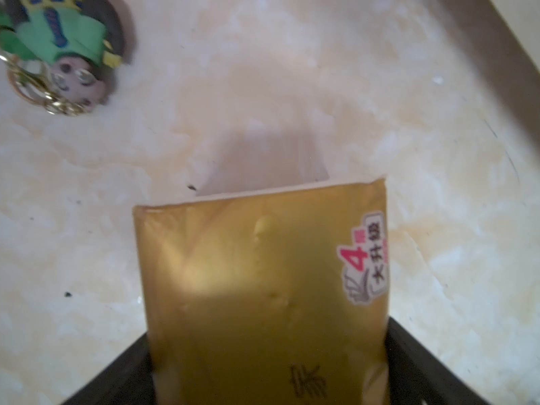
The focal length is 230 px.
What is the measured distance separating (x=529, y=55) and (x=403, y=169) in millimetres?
68

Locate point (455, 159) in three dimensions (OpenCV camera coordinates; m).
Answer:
(0.121, -0.026, 0.145)

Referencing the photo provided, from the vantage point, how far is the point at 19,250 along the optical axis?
0.427 feet

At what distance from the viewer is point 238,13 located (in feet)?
0.43

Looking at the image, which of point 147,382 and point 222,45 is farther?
point 222,45

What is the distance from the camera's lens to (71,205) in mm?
131

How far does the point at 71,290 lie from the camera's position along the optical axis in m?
0.13

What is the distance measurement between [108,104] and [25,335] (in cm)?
13.2

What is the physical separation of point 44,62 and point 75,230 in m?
0.08

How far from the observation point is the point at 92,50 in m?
0.12

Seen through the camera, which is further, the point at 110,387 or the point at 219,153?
the point at 219,153

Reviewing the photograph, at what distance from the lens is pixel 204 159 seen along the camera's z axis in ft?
0.44

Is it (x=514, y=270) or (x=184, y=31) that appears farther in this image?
(x=514, y=270)

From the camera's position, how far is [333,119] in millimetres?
139

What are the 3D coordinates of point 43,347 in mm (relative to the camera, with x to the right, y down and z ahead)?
(-129, 78, 133)

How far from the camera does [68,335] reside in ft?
0.44

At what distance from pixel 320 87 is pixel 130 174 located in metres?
0.12
